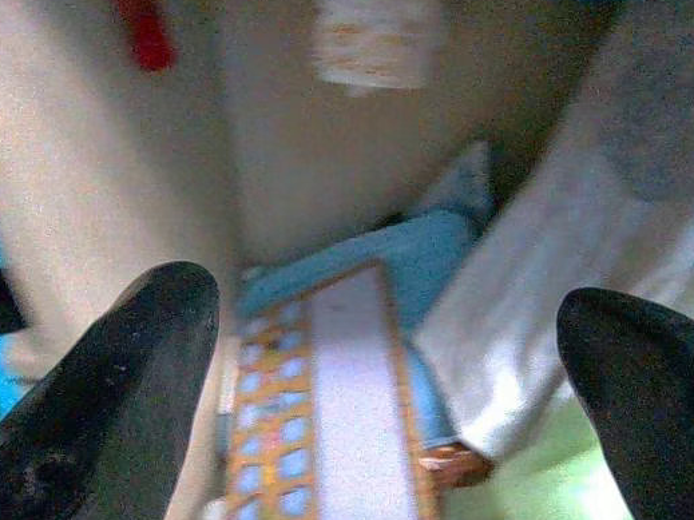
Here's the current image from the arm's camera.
- lens-to-pixel (273, 320) distance: 725mm
- camera-to-flat framed board distance: 561mm
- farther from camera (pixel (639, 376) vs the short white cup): no short white cup in view
- camera depth of pixel (264, 431): 613mm
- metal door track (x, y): no metal door track in this image
